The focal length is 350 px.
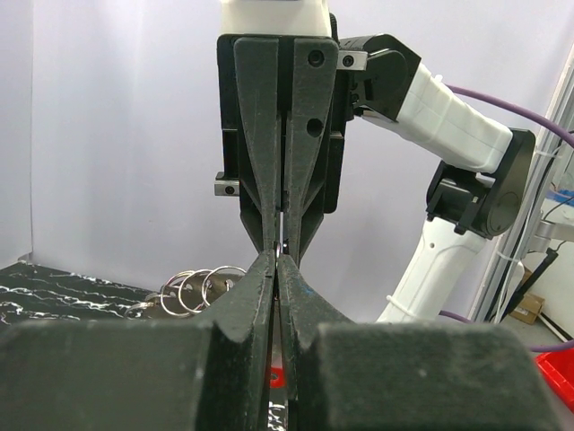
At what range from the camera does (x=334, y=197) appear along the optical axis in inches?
8.70

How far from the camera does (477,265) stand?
73.4 cm

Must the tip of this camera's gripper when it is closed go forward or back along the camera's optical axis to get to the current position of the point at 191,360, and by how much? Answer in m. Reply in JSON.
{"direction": "back", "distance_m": 0.113}

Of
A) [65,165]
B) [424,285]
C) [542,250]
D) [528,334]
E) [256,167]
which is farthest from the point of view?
[528,334]

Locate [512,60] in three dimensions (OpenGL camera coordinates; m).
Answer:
(0.417, 0.283, -0.623)

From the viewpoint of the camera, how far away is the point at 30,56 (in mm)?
718

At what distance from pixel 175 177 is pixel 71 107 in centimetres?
26.6

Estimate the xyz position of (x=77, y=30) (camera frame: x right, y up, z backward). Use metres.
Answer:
(-0.408, 0.376, -0.697)

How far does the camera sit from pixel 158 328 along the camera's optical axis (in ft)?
0.12

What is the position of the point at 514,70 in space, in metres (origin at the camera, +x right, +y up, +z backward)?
(0.423, 0.267, -0.627)

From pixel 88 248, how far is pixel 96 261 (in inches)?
1.45

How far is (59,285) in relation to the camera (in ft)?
2.44

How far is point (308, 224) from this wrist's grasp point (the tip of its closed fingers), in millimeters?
61

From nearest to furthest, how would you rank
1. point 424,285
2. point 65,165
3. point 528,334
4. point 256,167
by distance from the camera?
point 256,167, point 424,285, point 65,165, point 528,334

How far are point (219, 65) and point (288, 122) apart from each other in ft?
0.16

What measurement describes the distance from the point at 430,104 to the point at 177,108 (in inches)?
21.07

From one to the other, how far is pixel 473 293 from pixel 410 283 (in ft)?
1.30

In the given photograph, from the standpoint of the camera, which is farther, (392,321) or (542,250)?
(542,250)

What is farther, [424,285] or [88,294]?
[88,294]

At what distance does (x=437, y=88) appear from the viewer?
0.33 meters

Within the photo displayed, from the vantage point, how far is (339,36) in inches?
25.26

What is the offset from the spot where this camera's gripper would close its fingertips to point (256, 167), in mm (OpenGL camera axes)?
(-10, 42, -19)

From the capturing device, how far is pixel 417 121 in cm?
32.9

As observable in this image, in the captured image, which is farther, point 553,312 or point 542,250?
point 553,312

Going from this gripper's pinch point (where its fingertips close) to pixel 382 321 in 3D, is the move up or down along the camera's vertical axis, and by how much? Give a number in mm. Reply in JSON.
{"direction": "down", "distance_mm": 121}

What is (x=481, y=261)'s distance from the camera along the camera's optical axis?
731 millimetres

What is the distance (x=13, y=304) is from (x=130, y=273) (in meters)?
0.23
